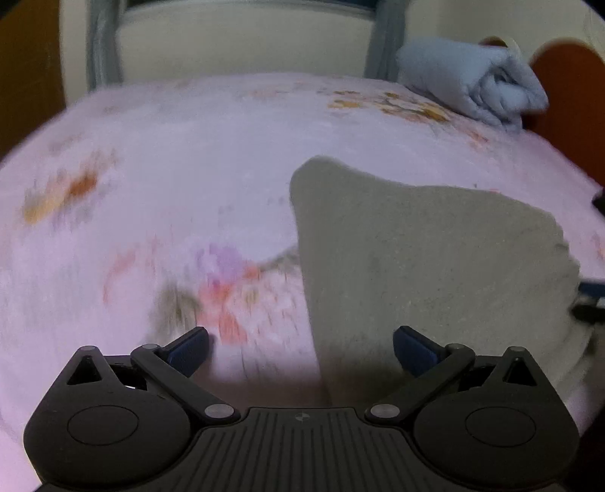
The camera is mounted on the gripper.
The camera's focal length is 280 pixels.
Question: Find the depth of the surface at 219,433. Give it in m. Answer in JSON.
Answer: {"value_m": 0.054}

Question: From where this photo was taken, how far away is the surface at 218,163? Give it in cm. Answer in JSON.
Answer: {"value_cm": 34.5}

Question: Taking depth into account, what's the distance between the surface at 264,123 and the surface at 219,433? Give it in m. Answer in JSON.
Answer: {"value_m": 0.506}

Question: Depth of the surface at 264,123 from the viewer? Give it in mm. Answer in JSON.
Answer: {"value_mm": 465}

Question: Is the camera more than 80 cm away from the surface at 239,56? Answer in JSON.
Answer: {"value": true}

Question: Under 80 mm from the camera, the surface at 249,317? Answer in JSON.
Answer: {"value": false}

